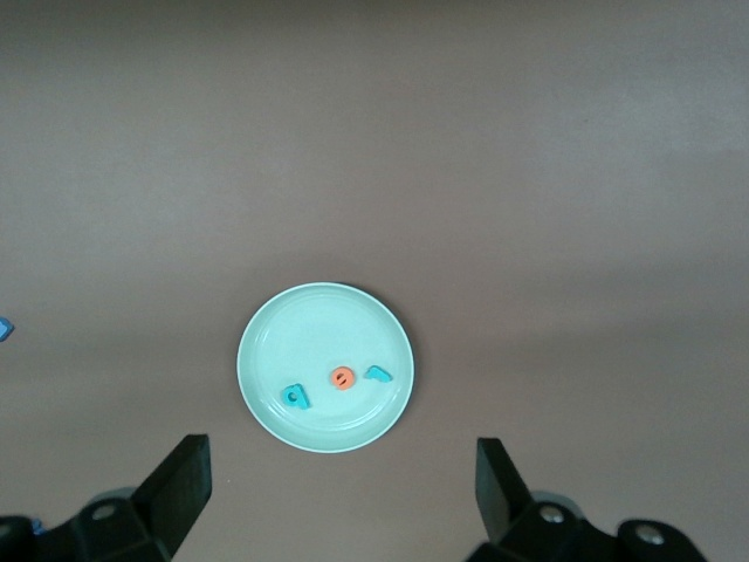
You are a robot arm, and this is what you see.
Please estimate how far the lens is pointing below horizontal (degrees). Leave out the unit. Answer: 81
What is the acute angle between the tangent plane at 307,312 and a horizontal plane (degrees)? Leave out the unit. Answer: 7
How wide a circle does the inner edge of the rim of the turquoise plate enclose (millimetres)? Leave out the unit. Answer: 187
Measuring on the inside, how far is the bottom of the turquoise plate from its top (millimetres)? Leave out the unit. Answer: 19
